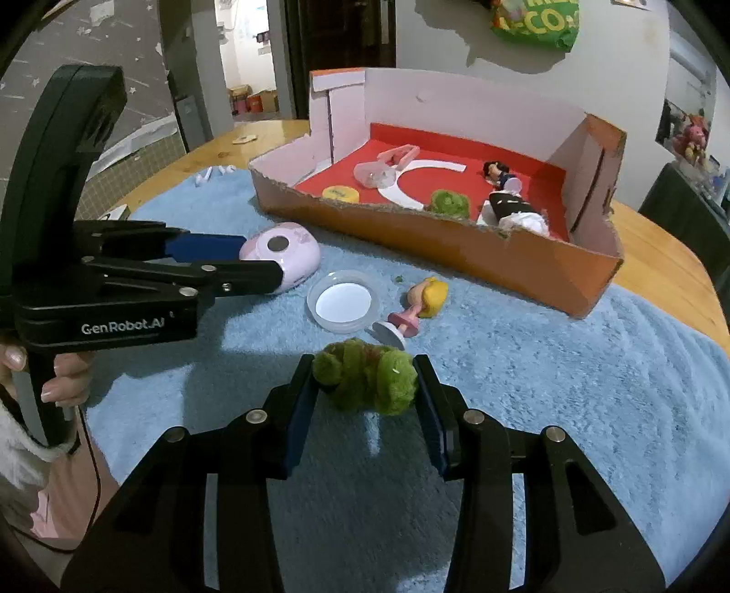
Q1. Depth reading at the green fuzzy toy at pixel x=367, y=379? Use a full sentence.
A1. In camera coordinates, the green fuzzy toy at pixel x=367, y=379 has a depth of 10.5 cm.

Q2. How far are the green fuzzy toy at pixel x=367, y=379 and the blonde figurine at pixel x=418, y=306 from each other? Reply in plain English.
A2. Straight-line distance, the green fuzzy toy at pixel x=367, y=379 to the blonde figurine at pixel x=418, y=306: 5.6 cm.

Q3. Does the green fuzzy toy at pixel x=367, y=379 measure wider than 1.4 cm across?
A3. yes

